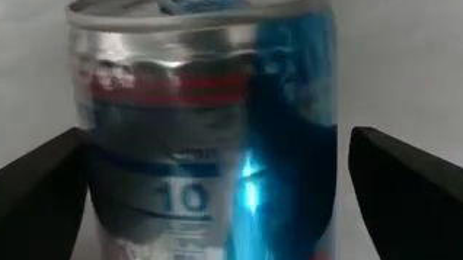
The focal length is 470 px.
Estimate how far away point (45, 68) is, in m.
0.129
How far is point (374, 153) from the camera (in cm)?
9.4
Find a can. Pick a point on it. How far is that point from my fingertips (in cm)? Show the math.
Where the fingertips would meet: pixel (217, 147), depth ≈ 11.0 cm
Can: pixel (206, 87), depth ≈ 7.6 cm
Forward = object depth − fingertip depth = 7.6 − 11.0 = -3.4 cm
Right of the fingertips ≈ -0.5 cm
Down from the fingertips ≈ -1.5 cm
Total distance = √(forward² + right² + down²) = √((-3.4)² + (-0.5)² + (-1.5)²) = 3.7 cm
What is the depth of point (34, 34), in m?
0.126
